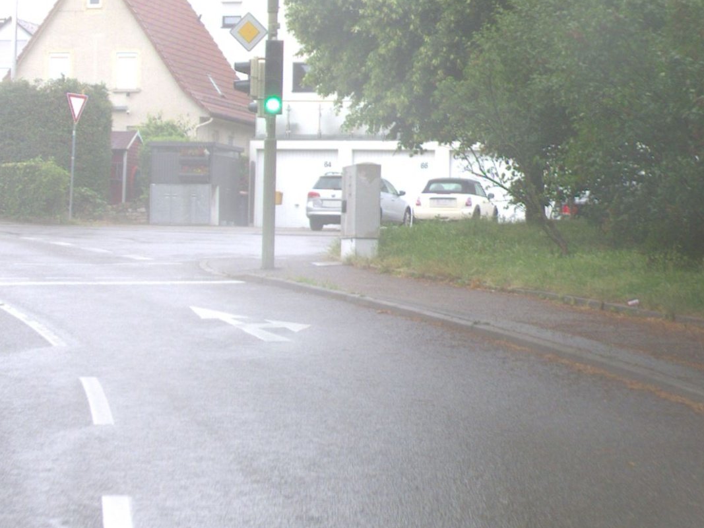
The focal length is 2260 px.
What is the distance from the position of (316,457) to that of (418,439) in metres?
0.86

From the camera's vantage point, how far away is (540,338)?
19083 mm

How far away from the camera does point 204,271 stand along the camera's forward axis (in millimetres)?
30282

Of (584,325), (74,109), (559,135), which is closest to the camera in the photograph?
(584,325)

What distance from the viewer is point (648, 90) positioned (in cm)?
2733

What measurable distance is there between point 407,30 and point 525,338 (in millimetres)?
17020

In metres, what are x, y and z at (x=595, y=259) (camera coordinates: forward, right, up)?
(27.06, 2.92, 0.06)

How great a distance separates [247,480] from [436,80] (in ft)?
80.5

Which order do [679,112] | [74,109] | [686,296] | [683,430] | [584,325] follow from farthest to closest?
[74,109] > [679,112] > [686,296] > [584,325] > [683,430]

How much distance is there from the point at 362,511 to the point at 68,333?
32.3 feet

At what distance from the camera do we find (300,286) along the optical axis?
2724 centimetres

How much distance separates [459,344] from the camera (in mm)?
18944

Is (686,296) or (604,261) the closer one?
(686,296)

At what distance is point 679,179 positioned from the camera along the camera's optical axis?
25.6 meters

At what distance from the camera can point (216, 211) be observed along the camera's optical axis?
61.2 metres

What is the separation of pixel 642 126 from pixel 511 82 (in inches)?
126

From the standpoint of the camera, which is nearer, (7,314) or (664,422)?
(664,422)

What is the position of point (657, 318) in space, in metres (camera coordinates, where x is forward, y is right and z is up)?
(20.97, 2.84, -0.51)

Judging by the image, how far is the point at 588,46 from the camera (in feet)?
86.7

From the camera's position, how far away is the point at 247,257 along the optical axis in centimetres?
3394

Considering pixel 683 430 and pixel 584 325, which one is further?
pixel 584 325

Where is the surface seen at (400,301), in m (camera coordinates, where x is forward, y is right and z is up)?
(24.31, 0.52, -0.40)

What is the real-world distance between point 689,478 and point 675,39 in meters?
17.4
